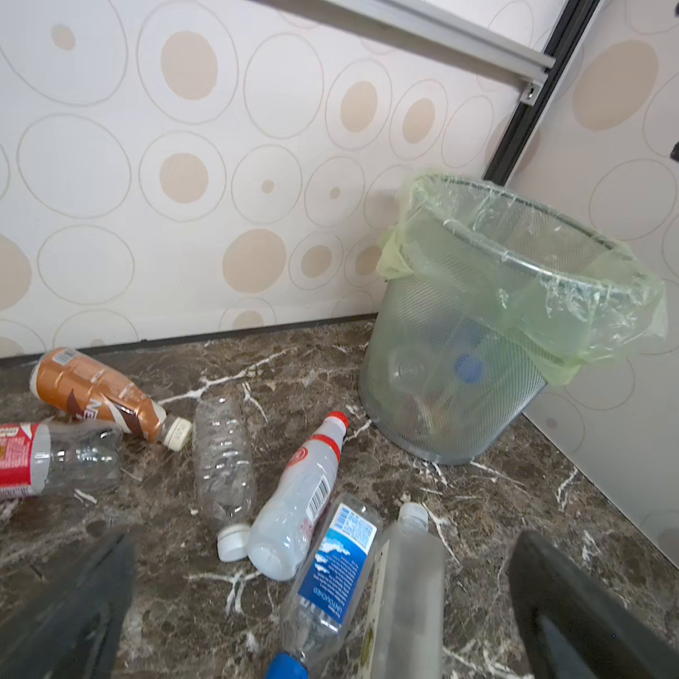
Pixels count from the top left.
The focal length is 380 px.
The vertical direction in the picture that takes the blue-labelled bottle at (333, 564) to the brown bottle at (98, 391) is up.
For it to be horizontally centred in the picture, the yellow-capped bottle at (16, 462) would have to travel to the right.
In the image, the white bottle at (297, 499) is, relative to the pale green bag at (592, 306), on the left.
